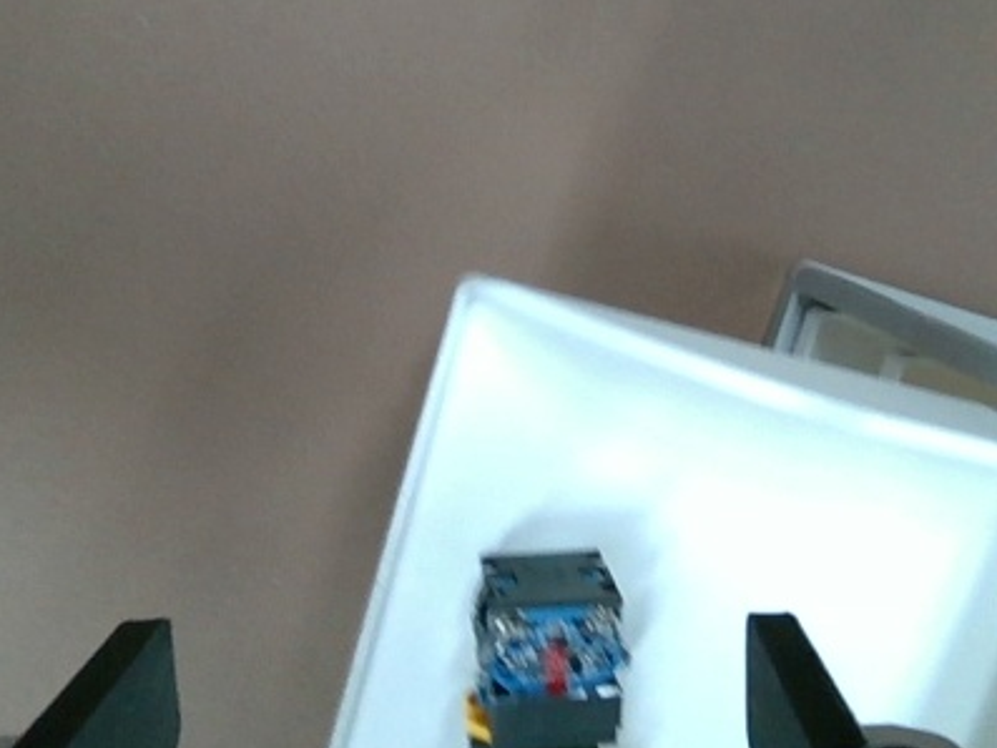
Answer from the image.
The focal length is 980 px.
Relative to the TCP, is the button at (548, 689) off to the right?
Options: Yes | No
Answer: Yes
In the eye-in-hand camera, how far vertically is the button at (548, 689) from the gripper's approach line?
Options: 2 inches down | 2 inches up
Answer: 2 inches down
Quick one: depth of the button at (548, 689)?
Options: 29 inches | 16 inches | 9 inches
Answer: 9 inches
